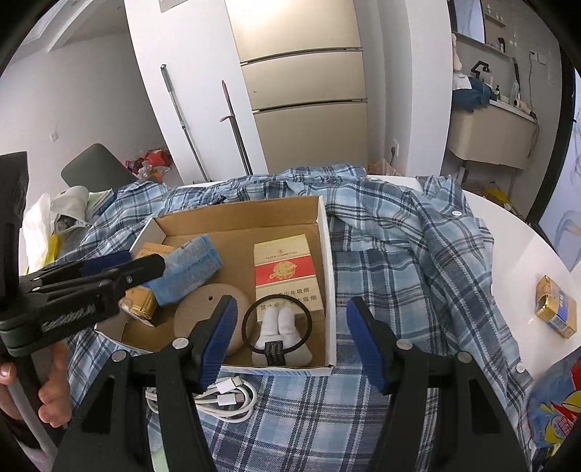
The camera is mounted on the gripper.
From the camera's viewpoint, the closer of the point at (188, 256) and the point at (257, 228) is the point at (188, 256).
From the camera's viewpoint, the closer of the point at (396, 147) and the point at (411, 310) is the point at (411, 310).
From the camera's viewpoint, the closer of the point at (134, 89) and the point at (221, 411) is the point at (221, 411).
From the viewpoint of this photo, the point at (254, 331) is 17.9 centimeters away.
